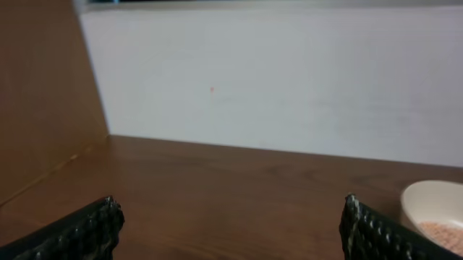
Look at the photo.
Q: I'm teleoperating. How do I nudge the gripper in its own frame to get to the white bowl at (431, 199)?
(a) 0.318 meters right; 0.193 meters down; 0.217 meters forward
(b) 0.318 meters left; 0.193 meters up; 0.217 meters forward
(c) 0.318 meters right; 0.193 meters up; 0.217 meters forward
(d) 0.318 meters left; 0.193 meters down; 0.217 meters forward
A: (a)
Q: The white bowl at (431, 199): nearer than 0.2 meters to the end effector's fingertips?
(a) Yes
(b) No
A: (b)
